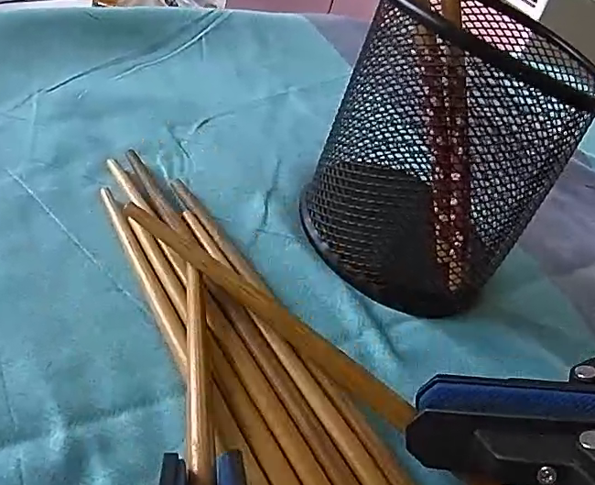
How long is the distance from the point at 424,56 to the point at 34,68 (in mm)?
179

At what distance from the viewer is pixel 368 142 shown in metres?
0.178

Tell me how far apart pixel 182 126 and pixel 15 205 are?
85mm

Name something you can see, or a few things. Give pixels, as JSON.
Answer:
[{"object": "black mesh holder", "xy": [450, 155]}]

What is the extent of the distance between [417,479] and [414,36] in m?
0.122

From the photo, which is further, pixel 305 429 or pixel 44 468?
pixel 305 429

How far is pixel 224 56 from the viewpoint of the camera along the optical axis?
0.290 meters

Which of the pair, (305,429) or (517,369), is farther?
(517,369)

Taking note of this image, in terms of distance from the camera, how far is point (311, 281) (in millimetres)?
190

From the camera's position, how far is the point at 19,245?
0.162 metres

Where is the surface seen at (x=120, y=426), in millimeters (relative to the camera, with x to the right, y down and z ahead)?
(-44, 46, 130)

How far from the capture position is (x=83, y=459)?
0.394ft

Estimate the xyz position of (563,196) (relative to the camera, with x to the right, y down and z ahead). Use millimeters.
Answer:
(160, -32, 311)

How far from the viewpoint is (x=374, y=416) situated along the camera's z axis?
156mm

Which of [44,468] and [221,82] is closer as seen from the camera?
[44,468]

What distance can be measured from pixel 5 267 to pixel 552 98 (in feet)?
0.539

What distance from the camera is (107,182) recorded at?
7.70 inches

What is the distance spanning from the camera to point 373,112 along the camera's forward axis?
173 mm
